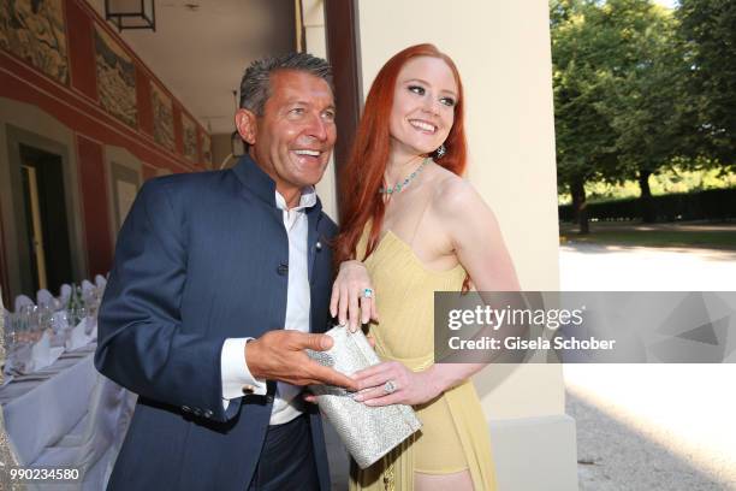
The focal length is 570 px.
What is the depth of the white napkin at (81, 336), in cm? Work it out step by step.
Edges: (91, 323), (66, 349)
True span ≈ 27.7 cm
Span in the image = √((91 - 66)² + (349 - 323)²) = 36 px
Depth = focal length × true span / span in the image = 570 × 27.7 / 36 = 438.6 cm
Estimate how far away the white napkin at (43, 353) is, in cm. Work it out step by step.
Edges: (52, 336), (26, 367)
True span ≈ 26.7 cm
Span in the image = √((52 - 26)² + (367 - 336)²) = 40 px
Depth = focal length × true span / span in the image = 570 × 26.7 / 40 = 380.5 cm
